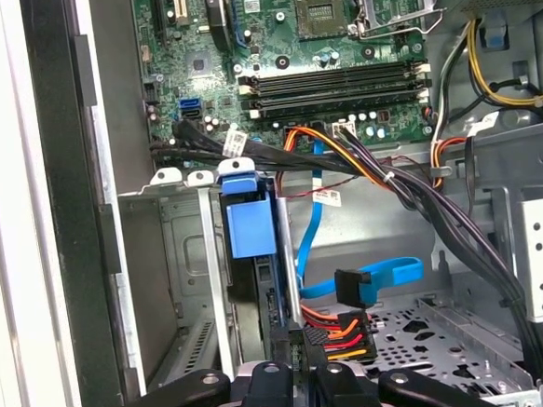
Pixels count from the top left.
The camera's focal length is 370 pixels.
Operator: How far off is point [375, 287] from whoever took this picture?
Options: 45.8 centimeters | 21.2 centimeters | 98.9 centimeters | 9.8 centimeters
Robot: 21.2 centimeters
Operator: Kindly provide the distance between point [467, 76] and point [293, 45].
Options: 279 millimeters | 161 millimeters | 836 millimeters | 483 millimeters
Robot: 161 millimeters
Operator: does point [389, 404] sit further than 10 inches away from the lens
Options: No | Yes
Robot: No
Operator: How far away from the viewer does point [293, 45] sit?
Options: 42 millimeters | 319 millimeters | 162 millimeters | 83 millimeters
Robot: 319 millimeters
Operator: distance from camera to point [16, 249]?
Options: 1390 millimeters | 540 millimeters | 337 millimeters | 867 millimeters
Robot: 337 millimeters
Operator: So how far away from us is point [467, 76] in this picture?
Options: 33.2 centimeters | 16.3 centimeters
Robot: 33.2 centimeters
